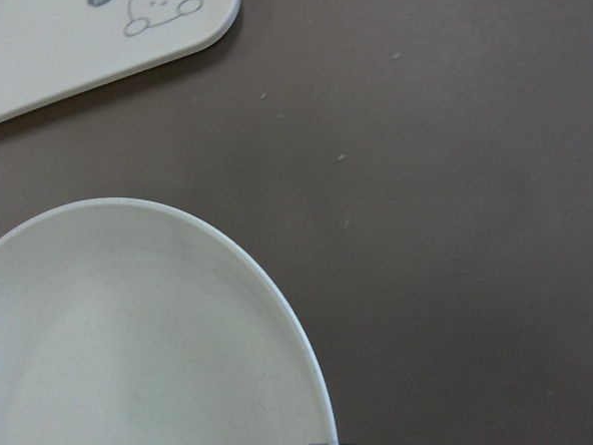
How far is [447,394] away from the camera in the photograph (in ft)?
0.682

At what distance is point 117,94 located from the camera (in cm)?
29.9

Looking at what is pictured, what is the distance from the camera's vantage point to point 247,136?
26.5 centimetres

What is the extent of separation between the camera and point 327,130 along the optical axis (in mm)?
252

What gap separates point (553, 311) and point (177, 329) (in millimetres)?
164

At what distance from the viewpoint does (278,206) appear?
250 mm

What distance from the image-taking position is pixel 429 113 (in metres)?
0.238

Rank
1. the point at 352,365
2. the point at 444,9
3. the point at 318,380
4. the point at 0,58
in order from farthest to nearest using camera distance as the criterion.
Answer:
the point at 0,58 → the point at 444,9 → the point at 352,365 → the point at 318,380

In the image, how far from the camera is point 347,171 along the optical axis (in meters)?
0.243

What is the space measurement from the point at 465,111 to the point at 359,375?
140mm

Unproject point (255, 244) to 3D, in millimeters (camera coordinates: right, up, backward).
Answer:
(-22, -12, -249)

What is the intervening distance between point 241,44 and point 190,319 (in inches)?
6.68

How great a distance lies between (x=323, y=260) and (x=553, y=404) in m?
0.118

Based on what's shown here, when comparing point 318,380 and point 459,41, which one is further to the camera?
point 459,41

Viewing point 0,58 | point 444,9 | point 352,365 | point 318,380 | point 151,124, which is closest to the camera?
point 318,380

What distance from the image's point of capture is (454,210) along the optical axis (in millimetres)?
224

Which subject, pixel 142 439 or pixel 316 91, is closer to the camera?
pixel 142 439

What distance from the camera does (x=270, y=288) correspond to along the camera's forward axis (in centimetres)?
20.5

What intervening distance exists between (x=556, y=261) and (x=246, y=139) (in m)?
0.168

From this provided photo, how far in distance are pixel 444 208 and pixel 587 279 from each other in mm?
67

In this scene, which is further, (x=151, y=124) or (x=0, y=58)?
(x=0, y=58)

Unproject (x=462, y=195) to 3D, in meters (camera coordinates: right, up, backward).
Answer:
(0.080, 0.013, -0.224)

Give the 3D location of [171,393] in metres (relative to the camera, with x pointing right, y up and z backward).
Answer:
(-0.054, -0.073, -0.199)
